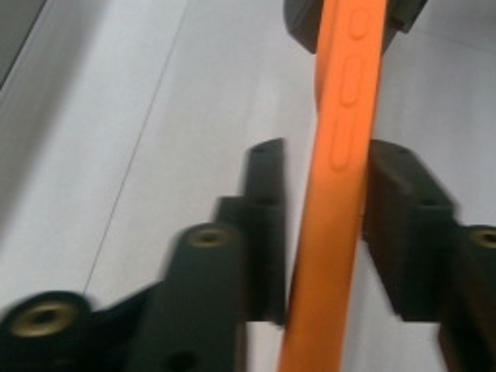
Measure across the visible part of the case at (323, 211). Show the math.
Physical span ~ 1.3 cm
Endpoints: (302, 209), (362, 217)
Span in pixels = sqrt((362 - 302)**2 + (217 - 209)**2) = 61 px
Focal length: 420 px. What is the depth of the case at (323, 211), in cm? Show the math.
Distance from the camera = focal length * physical span / span in pixels = 420 * 1.3 / 61 = 9.0 cm
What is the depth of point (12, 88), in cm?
19.4
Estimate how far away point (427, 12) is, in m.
0.237
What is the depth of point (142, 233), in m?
0.185
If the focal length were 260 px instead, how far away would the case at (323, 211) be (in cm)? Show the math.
Distance from the camera = focal length * physical span / span in pixels = 260 * 1.3 / 61 = 5.5 cm
